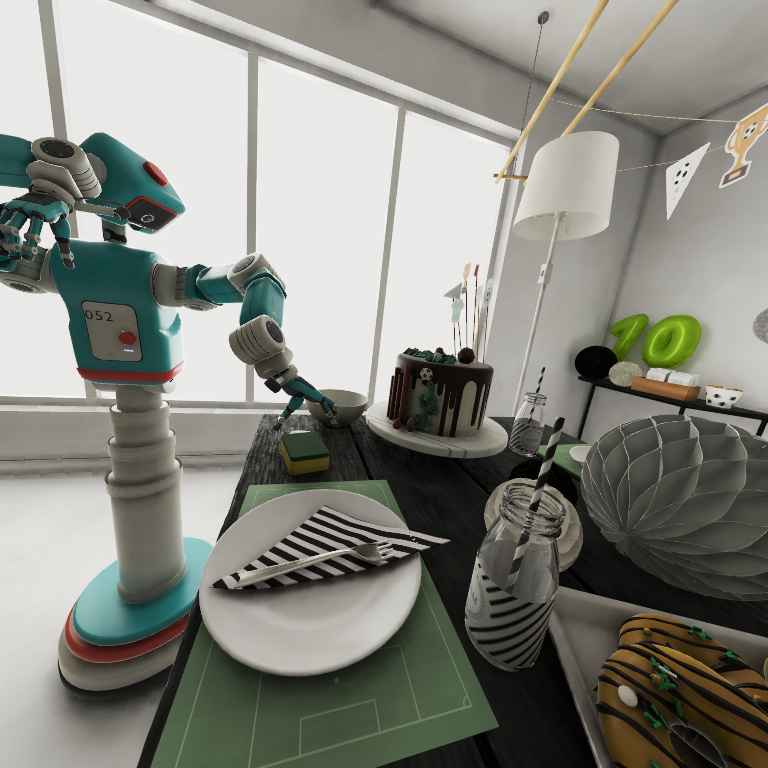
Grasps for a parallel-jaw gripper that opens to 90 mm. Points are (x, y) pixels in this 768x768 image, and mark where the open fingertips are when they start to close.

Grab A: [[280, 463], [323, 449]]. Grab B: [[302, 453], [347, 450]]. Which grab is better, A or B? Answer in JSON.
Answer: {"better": "A", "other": "finger_hits_object"}

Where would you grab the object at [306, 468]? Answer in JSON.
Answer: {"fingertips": [[281, 473], [335, 464]]}

